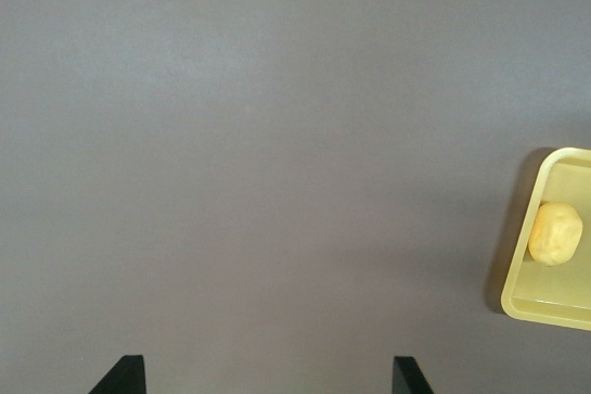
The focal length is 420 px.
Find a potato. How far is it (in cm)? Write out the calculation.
Position in the image: (555, 232)
Opposite edges: (546, 265), (565, 203)
Span in the image = √((565 − 546)² + (265 − 203)²) = 65 px
Physical span ≈ 9.3 cm
Depth = focal length × physical span / span in the image = 420 × 9.3 / 65 = 60.1 cm
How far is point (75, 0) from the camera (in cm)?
58.6
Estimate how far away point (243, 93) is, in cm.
60.4
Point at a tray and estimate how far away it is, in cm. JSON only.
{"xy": [580, 314], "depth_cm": 64.8}
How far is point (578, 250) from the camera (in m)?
0.635
